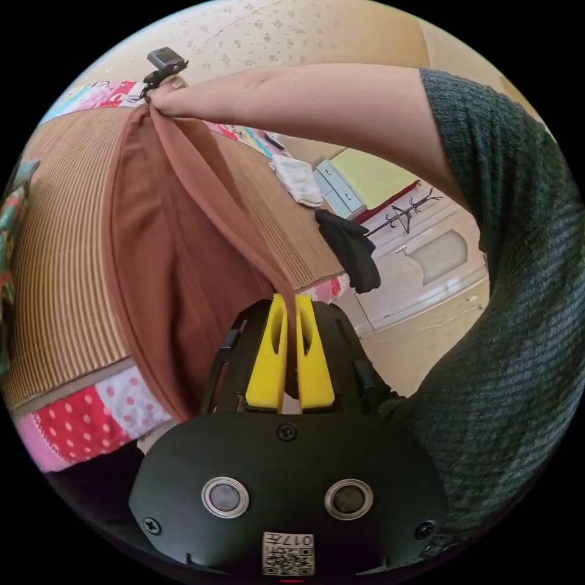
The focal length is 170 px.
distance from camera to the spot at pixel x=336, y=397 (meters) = 0.063
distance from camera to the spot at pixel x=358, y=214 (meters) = 2.275
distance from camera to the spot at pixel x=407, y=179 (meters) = 1.787
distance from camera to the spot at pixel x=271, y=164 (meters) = 0.842
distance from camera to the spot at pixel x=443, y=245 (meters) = 1.998
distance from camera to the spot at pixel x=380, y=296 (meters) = 2.762
